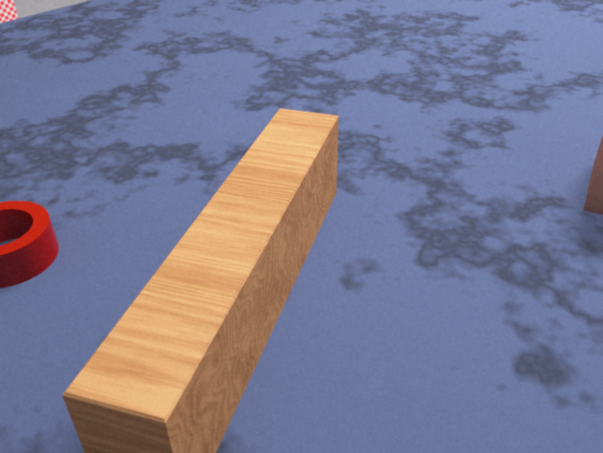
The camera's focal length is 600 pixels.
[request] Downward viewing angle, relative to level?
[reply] 36 degrees.
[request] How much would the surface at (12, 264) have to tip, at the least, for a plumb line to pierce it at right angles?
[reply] 90 degrees.
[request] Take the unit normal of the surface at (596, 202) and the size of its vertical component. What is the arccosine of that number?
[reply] 90 degrees.
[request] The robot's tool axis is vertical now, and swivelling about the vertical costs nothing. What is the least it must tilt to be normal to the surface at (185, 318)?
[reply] 0 degrees.
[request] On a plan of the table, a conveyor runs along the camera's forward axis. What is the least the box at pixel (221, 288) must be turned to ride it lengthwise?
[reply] 17 degrees.
